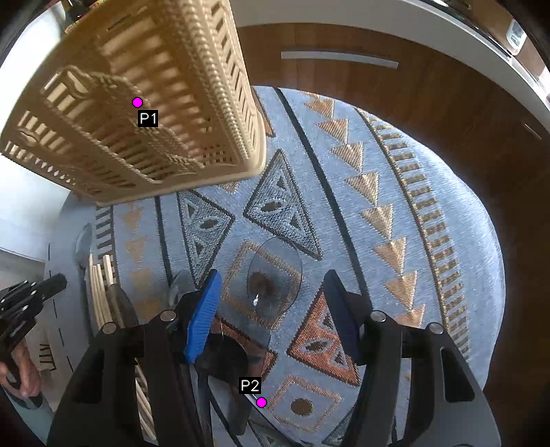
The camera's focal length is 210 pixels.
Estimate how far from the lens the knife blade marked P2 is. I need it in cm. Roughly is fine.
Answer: 13 cm
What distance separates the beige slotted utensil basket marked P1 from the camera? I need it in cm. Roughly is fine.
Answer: 8 cm
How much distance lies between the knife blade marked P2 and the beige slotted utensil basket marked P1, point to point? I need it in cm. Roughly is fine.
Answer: 23 cm
